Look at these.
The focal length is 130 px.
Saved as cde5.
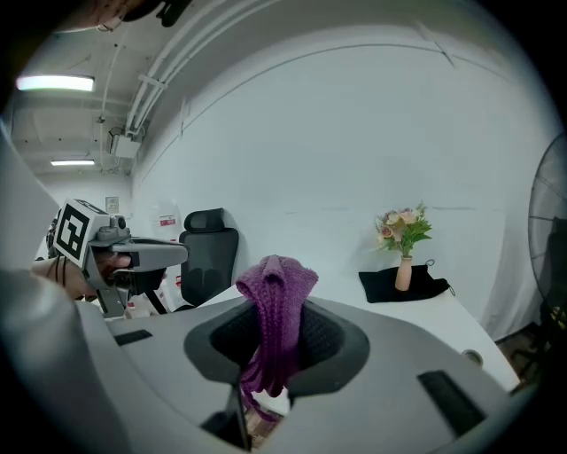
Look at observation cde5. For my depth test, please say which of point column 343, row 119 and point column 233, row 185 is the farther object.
point column 233, row 185
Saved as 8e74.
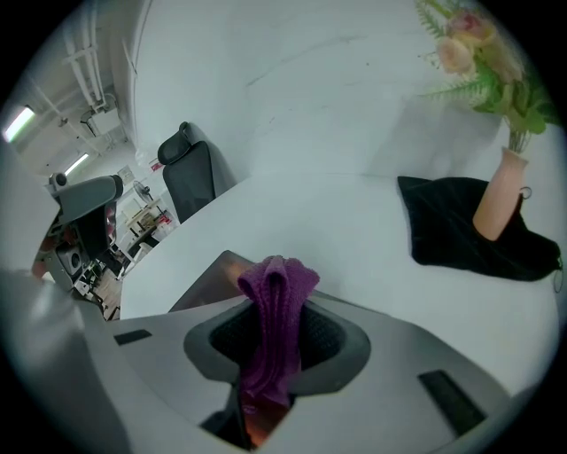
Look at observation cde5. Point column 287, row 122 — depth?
around 645 mm
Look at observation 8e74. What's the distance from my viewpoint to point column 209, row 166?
around 575 mm
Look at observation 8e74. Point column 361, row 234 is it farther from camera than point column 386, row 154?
no
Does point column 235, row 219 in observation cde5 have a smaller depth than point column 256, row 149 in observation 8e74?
no
